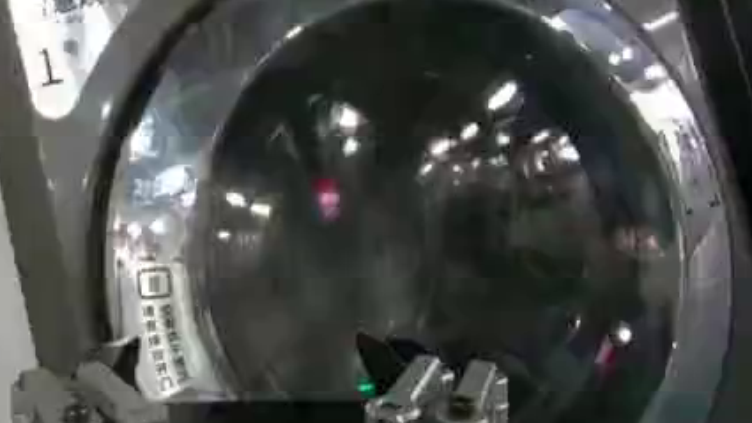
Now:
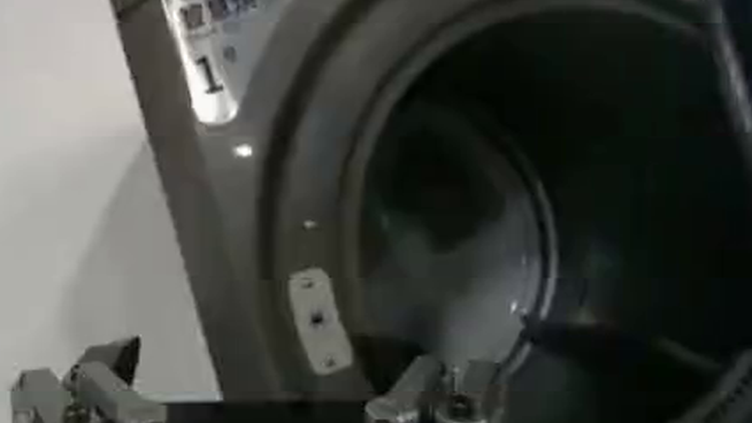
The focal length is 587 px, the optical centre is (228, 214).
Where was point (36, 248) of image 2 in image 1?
out of view
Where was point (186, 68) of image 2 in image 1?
[26, 58]
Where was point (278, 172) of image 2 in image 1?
[112, 174]
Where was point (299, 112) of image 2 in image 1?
[139, 113]
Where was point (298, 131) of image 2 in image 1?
[136, 132]
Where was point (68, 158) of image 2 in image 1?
out of view
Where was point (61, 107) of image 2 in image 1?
out of view
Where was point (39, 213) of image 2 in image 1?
out of view
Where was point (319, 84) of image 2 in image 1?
[160, 86]
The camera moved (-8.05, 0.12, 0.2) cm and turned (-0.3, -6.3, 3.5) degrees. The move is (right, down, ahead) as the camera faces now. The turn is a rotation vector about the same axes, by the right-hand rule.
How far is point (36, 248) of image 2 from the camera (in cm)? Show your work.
Same point in image 1: out of view, so can't triangulate
Depth ≈ 114.6 cm
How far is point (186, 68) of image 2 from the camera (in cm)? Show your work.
Same point in image 1: (26, 58)
Lens distortion: small
Corrected for the turn = (26, 58) rotated by (0.3, 6.3, -3.5) degrees = (87, 70)
Shift in x = 87 - 186 = -99 px
Pixels from centre = 87 - 228 = -141 px
Depth = (focal length × move right - pixels from centre × move ahead) / shift = (587 × (-8.05) - (-141) × 0.2) / (-99) = (-4725.35 - (-28.2)) / (-99) = -4697.15 / (-99) = 47.4 cm
